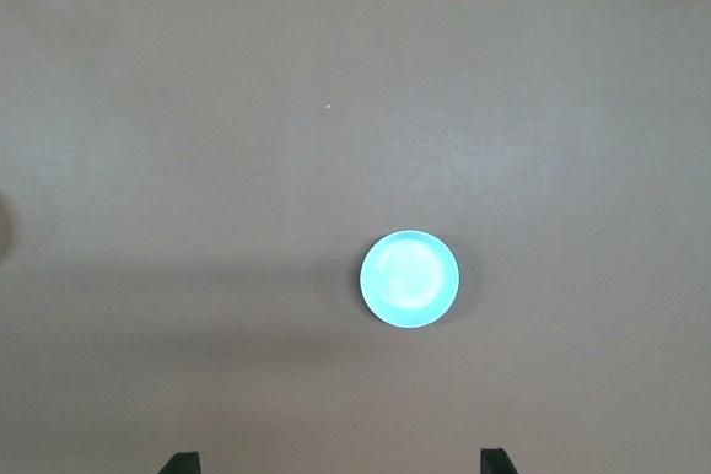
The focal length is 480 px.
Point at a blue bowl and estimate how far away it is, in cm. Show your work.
Pixel: (409, 279)
Edges: (360, 279), (459, 279)
Size in pixels = 459 − 360 = 99 px
True size ≈ 12.6 cm
Distance = focal length × true size / size in pixels = 480 × 12.6 / 99 = 61.1 cm
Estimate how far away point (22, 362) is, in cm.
66.5
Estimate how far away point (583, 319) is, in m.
0.628
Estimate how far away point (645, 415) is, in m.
0.647
